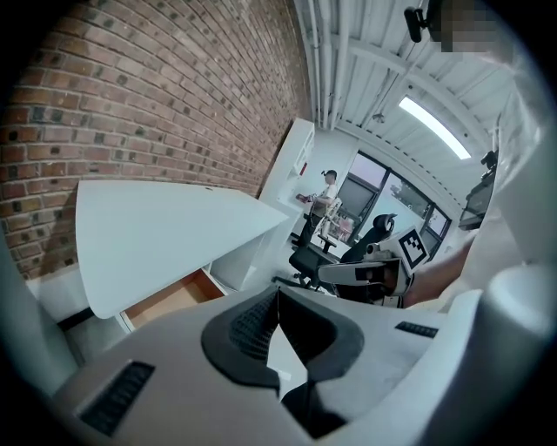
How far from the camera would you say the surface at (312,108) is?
197.0 cm.
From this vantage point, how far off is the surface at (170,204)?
44.1 cm.
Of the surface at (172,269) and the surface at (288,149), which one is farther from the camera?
The surface at (288,149).
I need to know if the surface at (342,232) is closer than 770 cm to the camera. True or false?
True.
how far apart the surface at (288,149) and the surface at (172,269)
181.8 cm.
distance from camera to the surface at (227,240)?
41.2 cm.
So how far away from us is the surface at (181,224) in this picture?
37.2 cm.
